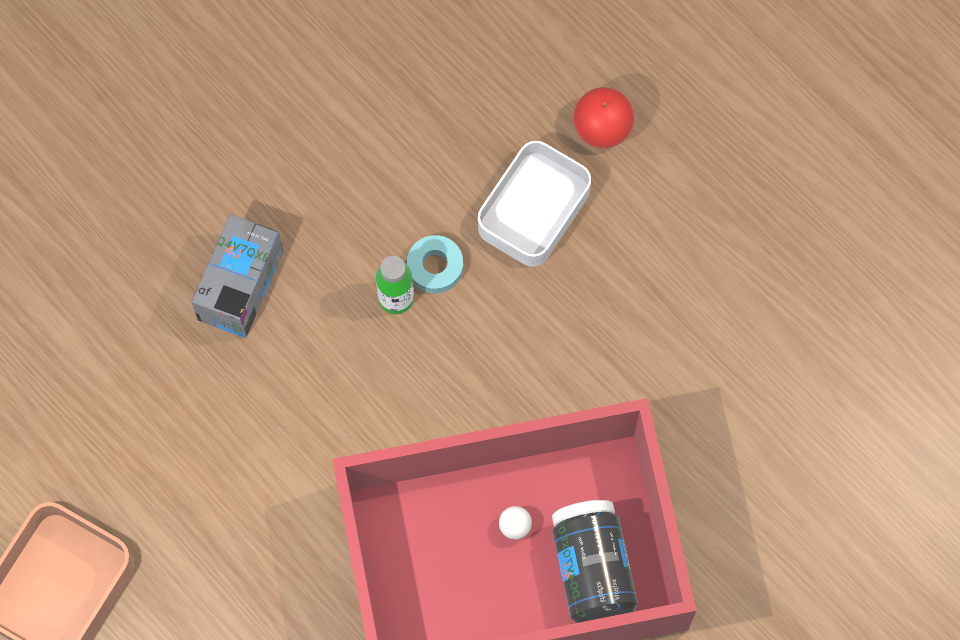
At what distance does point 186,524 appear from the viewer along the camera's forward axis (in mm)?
3013

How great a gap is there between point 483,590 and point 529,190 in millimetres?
518

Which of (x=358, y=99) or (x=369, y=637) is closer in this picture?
(x=369, y=637)

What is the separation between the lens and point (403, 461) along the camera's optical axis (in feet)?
9.641

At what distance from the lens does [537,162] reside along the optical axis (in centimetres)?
315.2

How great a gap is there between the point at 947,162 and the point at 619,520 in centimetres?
64.3

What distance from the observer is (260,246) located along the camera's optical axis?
9.982 feet

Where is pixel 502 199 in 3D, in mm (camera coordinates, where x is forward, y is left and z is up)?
(3137, -28, 153)

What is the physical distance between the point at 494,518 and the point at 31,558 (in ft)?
1.846

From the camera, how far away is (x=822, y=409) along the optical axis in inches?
120.25

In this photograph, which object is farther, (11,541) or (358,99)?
(358,99)

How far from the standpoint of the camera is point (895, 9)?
3219mm

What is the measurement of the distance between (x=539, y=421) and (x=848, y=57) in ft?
2.198

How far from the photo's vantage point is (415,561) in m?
2.995

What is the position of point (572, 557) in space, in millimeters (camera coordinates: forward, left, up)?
(2923, -109, -280)

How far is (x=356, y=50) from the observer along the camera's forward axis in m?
3.204
